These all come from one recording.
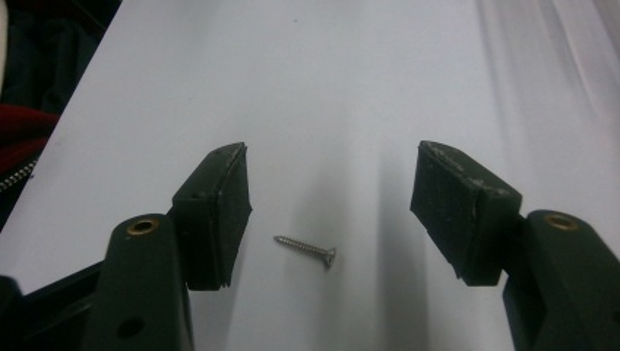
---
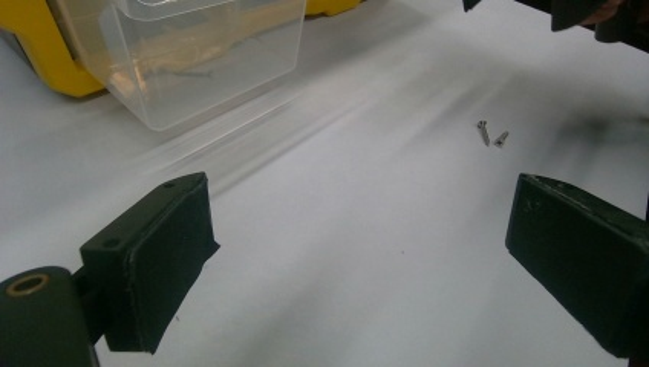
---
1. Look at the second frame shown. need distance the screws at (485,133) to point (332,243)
17.1 cm
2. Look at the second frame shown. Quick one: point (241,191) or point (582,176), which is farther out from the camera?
point (582,176)
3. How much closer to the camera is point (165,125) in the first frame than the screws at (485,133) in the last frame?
11.5 cm
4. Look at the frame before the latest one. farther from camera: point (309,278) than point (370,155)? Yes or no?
no
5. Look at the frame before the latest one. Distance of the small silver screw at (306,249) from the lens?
11.8 cm
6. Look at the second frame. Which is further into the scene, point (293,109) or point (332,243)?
point (293,109)
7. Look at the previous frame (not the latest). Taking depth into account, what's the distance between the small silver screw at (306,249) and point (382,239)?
2.8 cm
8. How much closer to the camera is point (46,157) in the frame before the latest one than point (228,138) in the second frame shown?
6.7 cm
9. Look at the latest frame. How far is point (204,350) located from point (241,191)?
8.6 cm
